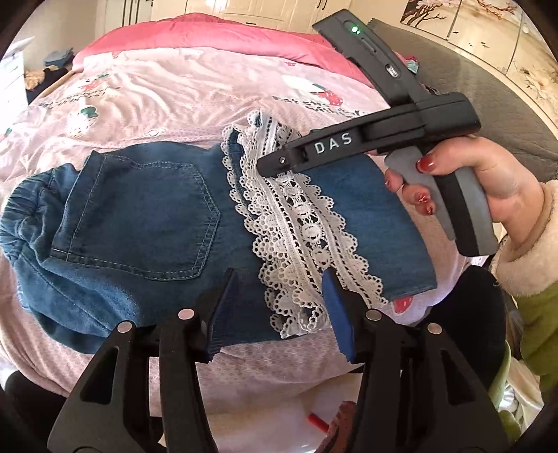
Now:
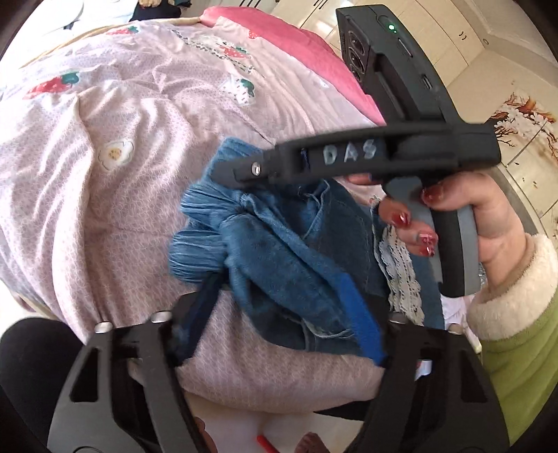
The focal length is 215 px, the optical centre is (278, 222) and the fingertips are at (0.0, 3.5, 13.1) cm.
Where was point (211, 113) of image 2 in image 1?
[56, 162]
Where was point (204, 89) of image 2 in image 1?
[52, 145]
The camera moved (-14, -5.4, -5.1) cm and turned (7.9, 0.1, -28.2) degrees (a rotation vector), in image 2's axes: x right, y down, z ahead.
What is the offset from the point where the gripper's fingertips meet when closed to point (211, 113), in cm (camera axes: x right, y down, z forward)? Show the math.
Same point in image 1: (56, 162)
Lens distortion: too large to triangulate
Depth by eye ≈ 21.6 cm
Right of the camera ≈ -7.7 cm
Down from the camera ≈ -12.5 cm
Offset = (right, down, depth) - fingertips = (-7.7, -12.5, 21.6) - (0.0, 3.5, 13.1) = (-7.7, -16.0, 8.5) cm
Would closing now pinch that exact spot? no
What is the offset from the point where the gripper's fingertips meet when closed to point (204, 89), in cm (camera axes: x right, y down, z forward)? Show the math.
Same point in image 1: (52, 145)
Lens distortion: too large to triangulate
Depth by eye ≈ 22.8 cm
Right of the camera ≈ -9.7 cm
Down from the camera ≈ -17.3 cm
Offset = (right, down, depth) - fingertips = (-9.7, -17.3, 22.8) - (0.0, 3.5, 13.1) = (-9.7, -20.8, 9.7) cm
Would closing now pinch that exact spot? no
